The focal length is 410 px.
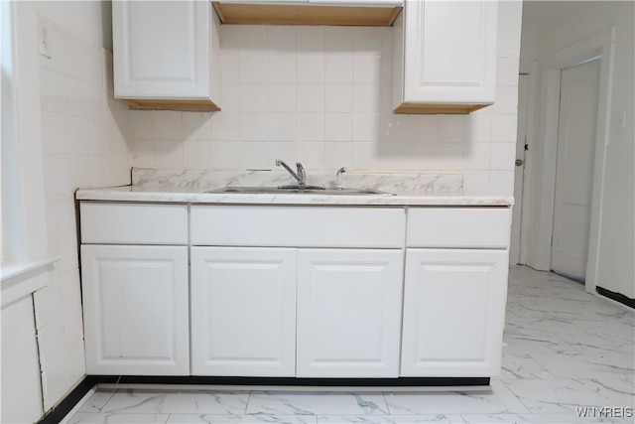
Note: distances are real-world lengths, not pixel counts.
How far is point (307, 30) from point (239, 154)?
0.72 metres

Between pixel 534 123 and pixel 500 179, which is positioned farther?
pixel 534 123

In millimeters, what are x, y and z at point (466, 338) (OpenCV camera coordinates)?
(605, 511, 1653)

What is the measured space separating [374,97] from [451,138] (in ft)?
1.51

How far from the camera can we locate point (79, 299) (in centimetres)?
160

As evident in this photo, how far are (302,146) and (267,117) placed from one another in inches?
9.2

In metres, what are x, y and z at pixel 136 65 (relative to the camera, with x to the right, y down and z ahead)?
(-0.79, -0.64, 1.78)

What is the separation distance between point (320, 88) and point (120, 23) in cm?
95

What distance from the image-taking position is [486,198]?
159cm

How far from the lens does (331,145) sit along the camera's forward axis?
2.14 meters

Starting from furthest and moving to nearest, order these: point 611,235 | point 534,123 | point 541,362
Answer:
point 534,123
point 611,235
point 541,362

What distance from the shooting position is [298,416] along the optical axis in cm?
155

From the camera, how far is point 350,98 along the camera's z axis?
6.96 ft

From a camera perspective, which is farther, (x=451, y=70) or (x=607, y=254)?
(x=607, y=254)

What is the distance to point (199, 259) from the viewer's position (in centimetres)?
160

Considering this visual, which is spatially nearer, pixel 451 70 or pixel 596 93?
pixel 451 70

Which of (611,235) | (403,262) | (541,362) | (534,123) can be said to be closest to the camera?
(403,262)

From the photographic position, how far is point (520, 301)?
9.93 feet

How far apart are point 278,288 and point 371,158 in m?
0.90

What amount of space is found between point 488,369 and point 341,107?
1.40 metres

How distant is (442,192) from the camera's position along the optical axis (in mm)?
2072

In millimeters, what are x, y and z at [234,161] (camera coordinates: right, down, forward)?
(-435, -266, 2141)

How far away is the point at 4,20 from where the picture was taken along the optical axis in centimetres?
121
